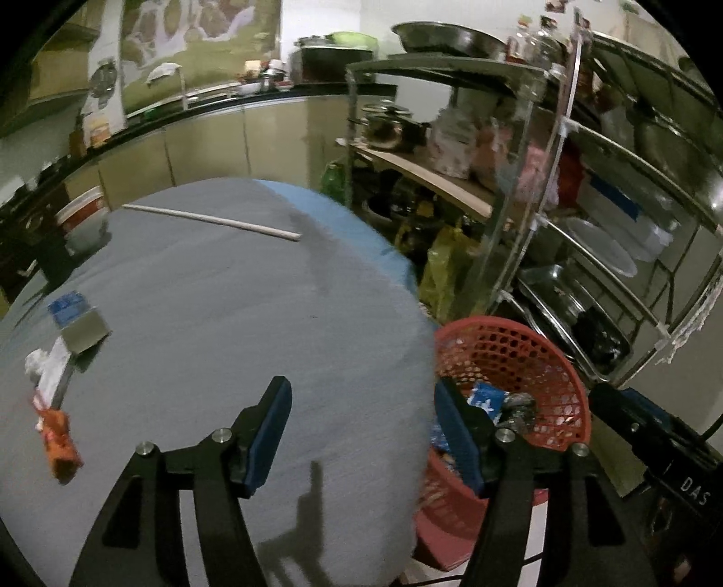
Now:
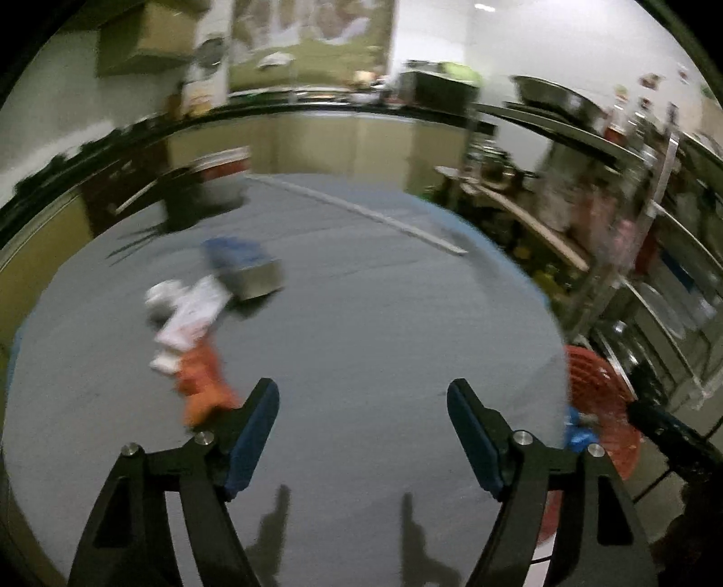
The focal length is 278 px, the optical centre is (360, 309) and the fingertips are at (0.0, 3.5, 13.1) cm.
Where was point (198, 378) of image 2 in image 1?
[48, 437]
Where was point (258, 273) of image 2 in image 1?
[77, 329]
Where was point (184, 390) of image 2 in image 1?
[46, 447]
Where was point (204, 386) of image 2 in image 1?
[51, 444]
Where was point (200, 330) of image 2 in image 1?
[52, 391]
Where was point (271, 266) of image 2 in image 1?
[91, 316]
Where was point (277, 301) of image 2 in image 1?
[108, 345]
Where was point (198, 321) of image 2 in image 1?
[52, 383]
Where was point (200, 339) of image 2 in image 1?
[52, 400]
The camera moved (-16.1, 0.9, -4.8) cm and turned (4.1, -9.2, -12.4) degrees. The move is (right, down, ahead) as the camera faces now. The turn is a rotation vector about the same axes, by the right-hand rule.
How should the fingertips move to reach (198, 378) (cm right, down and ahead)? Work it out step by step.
Same point in image 1: (48, 437)
Lens distortion: too large to triangulate
Depth by eye ≈ 19.1 cm
Right of the camera ≈ -13.0 cm
Down from the camera ≈ 5.5 cm
From the fingertips = (right, down, depth) - fingertips = (-13.0, 5.5, 19.1) - (0.0, 3.5, 13.1) = (-13.0, 2.0, 6.0) cm
Between the fingers? no
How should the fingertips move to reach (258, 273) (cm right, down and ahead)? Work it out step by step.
Same point in image 1: (77, 329)
Lens distortion: too large to triangulate
Depth by eye ≈ 27.0 cm
Right of the camera ≈ -10.5 cm
Down from the camera ≈ -3.7 cm
From the fingertips = (right, down, depth) - fingertips = (-10.5, -3.7, 27.0) - (0.0, 3.5, 13.1) = (-10.5, -7.2, 13.9) cm
Between the fingers? no
